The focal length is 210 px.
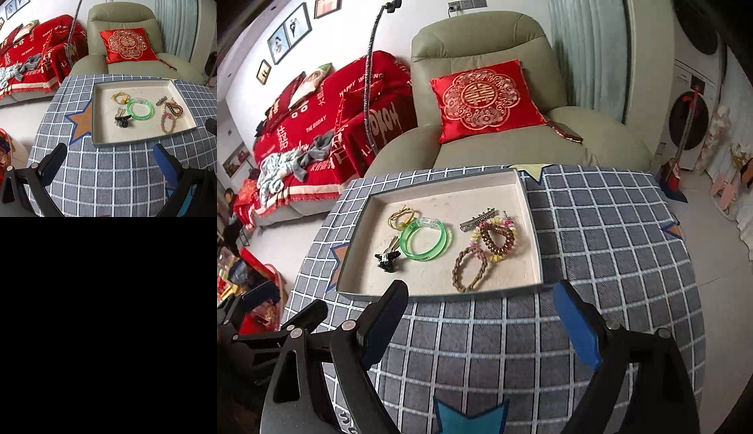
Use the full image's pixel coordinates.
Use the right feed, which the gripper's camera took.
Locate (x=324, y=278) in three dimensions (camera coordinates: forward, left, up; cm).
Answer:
(30.4, 29.6, -9.8)

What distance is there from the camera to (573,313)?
3.49 inches

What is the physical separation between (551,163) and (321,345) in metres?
0.577

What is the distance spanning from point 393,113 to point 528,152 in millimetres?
878

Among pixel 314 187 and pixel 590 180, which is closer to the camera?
pixel 590 180

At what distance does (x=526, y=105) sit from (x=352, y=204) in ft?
2.292

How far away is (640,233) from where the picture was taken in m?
0.254

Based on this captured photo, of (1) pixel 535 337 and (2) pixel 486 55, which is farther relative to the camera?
(2) pixel 486 55

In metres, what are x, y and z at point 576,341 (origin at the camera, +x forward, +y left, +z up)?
(0.080, -0.047, -0.055)

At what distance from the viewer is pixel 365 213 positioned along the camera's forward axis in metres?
0.352

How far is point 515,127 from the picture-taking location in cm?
68.8

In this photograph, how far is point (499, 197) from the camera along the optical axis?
0.346m

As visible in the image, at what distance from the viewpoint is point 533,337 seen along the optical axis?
205 mm

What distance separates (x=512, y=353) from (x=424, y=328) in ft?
0.368

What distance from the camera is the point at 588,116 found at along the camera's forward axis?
2.091 ft

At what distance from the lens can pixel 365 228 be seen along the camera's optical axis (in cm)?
34.1

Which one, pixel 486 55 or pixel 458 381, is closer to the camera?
pixel 458 381

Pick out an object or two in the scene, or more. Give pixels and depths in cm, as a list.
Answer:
- shallow rectangular cream-lined tray (431, 193): 37.5 cm
